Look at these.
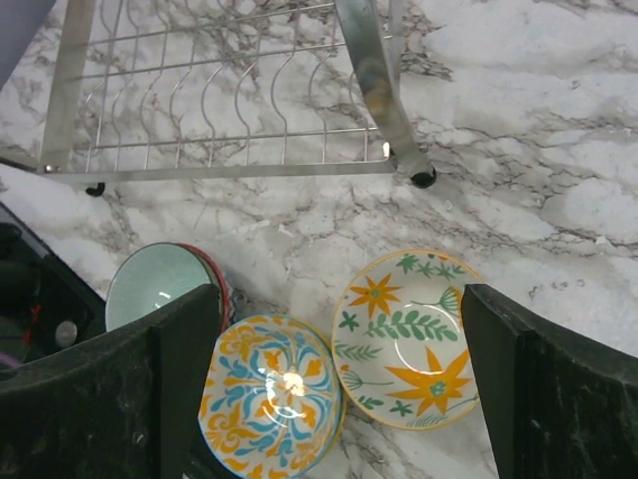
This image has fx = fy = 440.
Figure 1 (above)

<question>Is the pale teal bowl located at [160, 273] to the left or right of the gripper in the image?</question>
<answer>left</answer>
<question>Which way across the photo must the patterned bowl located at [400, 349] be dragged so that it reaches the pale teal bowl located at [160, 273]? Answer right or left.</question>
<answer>left</answer>
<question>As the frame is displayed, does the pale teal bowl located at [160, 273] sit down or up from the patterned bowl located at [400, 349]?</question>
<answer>up</answer>
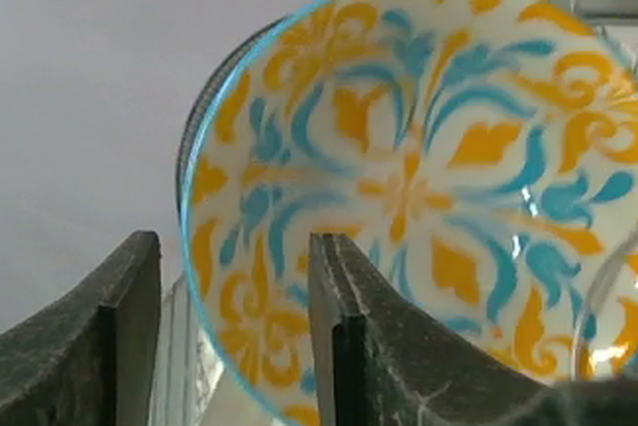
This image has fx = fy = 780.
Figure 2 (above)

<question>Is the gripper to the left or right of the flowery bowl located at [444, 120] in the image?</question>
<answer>left</answer>
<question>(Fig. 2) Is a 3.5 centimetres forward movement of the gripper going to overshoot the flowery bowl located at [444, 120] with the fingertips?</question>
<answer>no</answer>
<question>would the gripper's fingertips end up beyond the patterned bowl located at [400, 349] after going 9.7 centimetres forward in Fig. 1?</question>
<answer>yes</answer>
